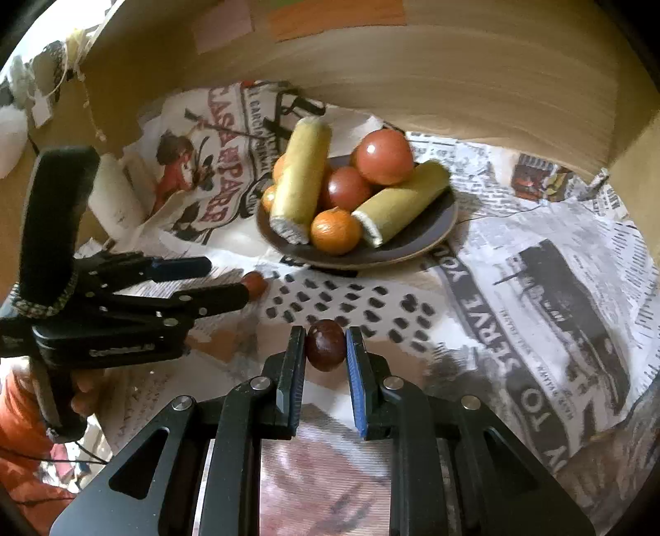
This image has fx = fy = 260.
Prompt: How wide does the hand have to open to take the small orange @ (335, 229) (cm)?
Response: ~3.8 cm

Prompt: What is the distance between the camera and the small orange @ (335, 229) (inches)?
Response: ~7.2 in

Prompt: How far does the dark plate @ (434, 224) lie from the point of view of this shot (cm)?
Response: ~20.3 cm

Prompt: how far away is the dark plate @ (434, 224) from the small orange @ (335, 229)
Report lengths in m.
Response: ~0.089 m

